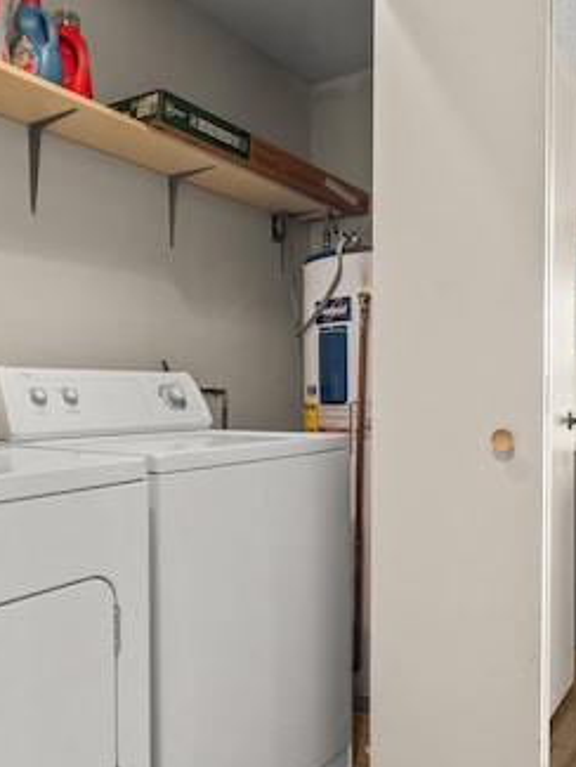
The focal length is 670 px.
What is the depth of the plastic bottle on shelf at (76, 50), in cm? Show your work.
Edges: (69, 11), (79, 95)
True size ≈ 23.1 cm
Size in pixels = √((79 − 69)² + (95 − 11)²) = 85 px
Depth = focal length × true size ÷ size in pixels = 670 × 23.1 ÷ 85 = 182.1 cm
